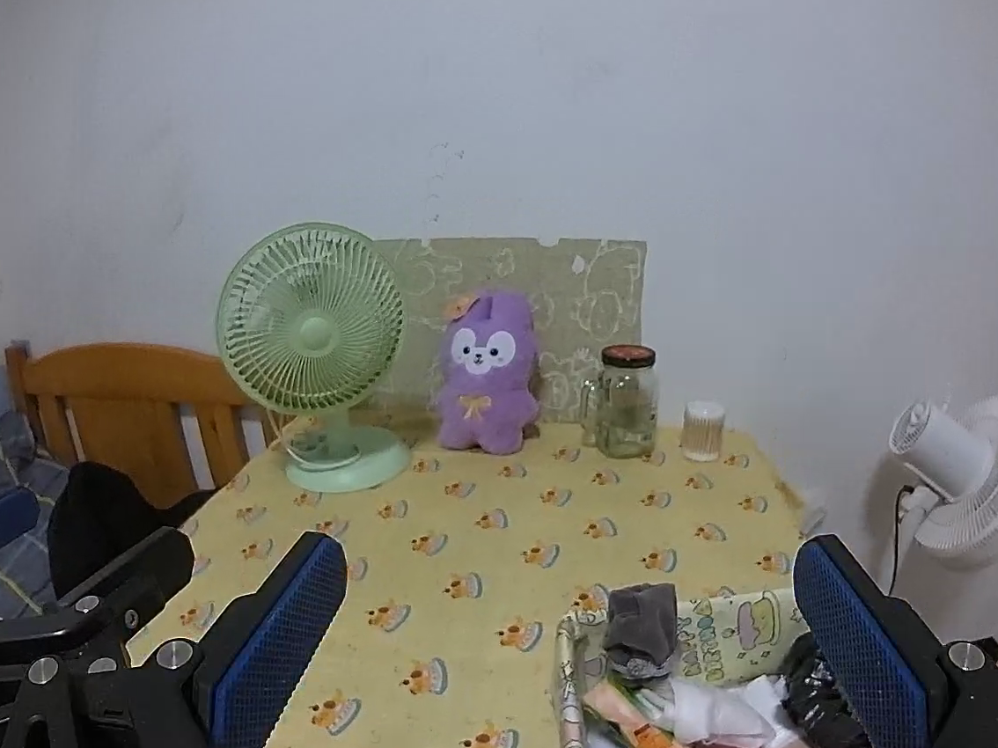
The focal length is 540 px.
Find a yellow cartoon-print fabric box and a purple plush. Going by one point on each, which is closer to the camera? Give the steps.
Yellow cartoon-print fabric box: at (731, 636), depth ≈ 31.5 cm
Purple plush: at (487, 402), depth ≈ 70.8 cm
Comparison: 31.5 < 70.8
Answer: yellow cartoon-print fabric box
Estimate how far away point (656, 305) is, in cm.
77.3
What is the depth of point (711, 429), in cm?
69.9
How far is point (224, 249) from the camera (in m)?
0.76
